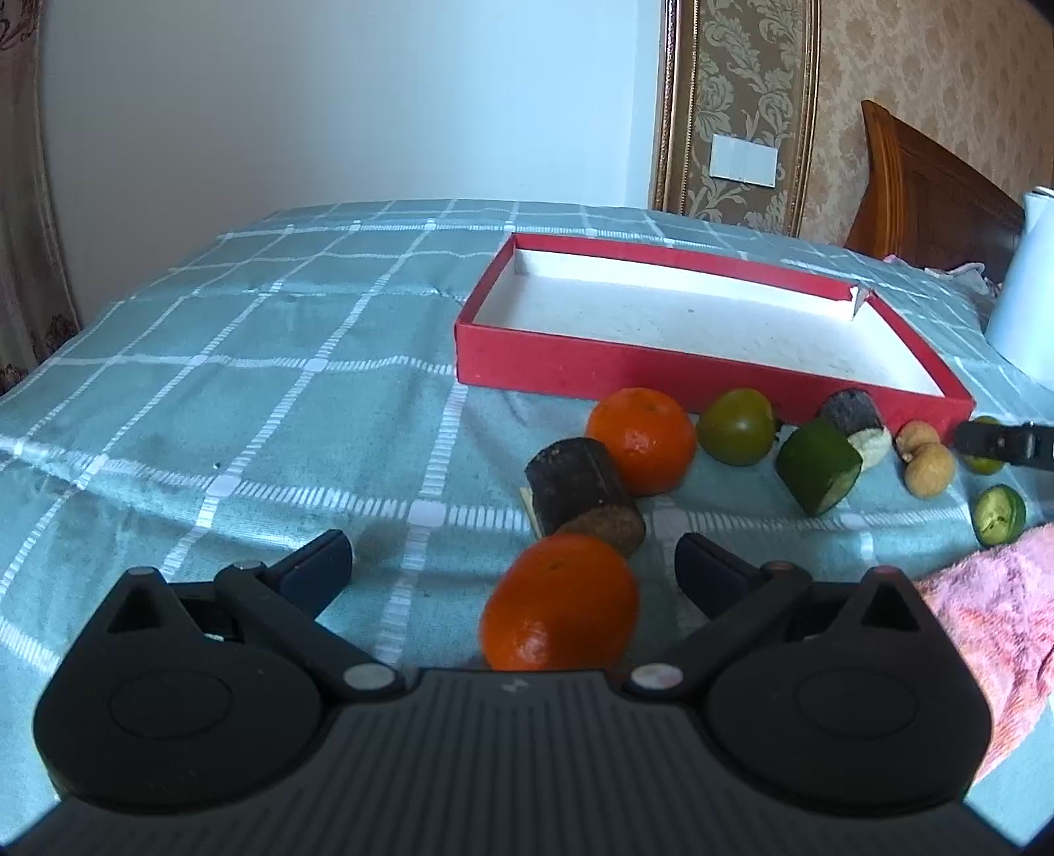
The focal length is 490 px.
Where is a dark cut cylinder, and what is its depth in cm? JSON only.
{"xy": [580, 492], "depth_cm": 14.4}
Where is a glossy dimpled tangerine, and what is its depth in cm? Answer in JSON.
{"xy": [565, 604], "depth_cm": 10.6}
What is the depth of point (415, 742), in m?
0.047
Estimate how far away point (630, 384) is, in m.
0.226
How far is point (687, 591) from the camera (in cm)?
12.5
